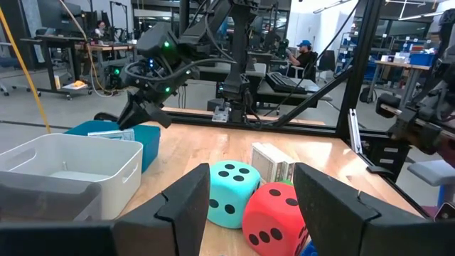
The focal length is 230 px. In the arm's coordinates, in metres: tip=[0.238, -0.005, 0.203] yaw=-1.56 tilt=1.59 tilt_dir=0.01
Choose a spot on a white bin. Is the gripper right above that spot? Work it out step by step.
White bin: at (98, 160)
Spot straight below the gripper: below the image
Error right in the image ≈ -0.257 m
Error up in the image ≈ 0.311 m
Image right, in the arm's axes = (cos(yaw), sin(yaw)) = (cos(-1.56), sin(-1.56)) = (0.011, -1.000)
Image up, in the arm's axes = (-sin(yaw), cos(yaw)) = (1.000, 0.011)
Move = error right × image right + error up × image up = -0.257 × (0.011, -1.000) + 0.311 × (1.000, 0.011) = (0.308, 0.260) m
Target = tip + move = (0.238, -0.005) + (0.308, 0.260) = (0.546, 0.255) m
Distance to move = √(0.308² + 0.260²) = 0.403 m
Lined up (within 0.02 m)? 0.403 ≥ 0.02, so no
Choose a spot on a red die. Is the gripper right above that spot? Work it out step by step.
Red die: at (274, 227)
Spot straight below the gripper: below the image
Error right in the image ≈ 0.059 m
Error up in the image ≈ 0.138 m
Image right, in the arm's axes = (cos(yaw), sin(yaw)) = (cos(-1.56), sin(-1.56)) = (0.011, -1.000)
Image up, in the arm's axes = (-sin(yaw), cos(yaw)) = (1.000, 0.011)
Move = error right × image right + error up × image up = 0.059 × (0.011, -1.000) + 0.138 × (1.000, 0.011) = (0.139, -0.057) m
Target = tip + move = (0.238, -0.005) + (0.139, -0.057) = (0.377, -0.062) m
Distance to move = √(0.139² + (-0.057)²) = 0.150 m
Lined up (within 0.02 m)? 0.150 ≥ 0.02, so no
